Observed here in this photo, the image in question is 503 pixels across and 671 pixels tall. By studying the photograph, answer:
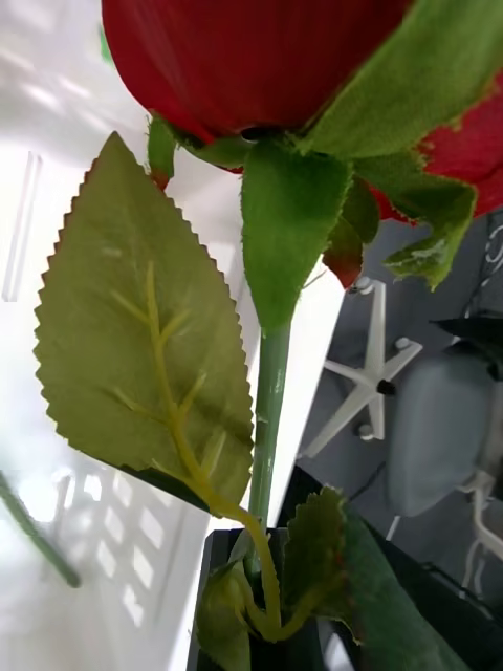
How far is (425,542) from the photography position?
2.323 m

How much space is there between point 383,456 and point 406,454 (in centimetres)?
89.0

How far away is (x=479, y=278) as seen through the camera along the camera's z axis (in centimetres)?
200.1

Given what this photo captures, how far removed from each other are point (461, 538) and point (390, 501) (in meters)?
1.909

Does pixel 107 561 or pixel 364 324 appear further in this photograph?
pixel 364 324

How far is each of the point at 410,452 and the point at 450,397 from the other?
191mm

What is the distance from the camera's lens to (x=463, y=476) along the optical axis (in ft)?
4.222

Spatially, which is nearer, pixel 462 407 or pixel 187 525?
pixel 187 525

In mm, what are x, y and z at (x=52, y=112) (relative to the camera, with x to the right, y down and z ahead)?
(-94, -109, 198)

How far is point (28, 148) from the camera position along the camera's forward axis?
7.78 inches

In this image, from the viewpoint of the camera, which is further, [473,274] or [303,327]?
[473,274]

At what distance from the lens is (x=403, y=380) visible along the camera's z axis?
1064mm

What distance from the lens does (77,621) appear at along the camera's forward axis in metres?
0.270

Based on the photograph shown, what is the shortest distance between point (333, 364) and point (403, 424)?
44.4 cm

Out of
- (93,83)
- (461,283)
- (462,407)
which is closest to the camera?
(93,83)

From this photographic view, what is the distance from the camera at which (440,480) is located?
120.7cm

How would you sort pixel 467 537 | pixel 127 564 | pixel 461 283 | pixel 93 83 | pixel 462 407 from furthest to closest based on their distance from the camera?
pixel 467 537 > pixel 461 283 > pixel 462 407 > pixel 127 564 > pixel 93 83

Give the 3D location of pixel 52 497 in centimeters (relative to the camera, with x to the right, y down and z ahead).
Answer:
(-11.8, 9.8, 25.0)

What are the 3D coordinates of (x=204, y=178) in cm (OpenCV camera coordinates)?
(-2.3, -8.6, 22.4)

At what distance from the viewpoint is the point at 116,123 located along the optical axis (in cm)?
21.0

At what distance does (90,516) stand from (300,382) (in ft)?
0.544

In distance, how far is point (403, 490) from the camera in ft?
3.653

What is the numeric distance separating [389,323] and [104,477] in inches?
62.00
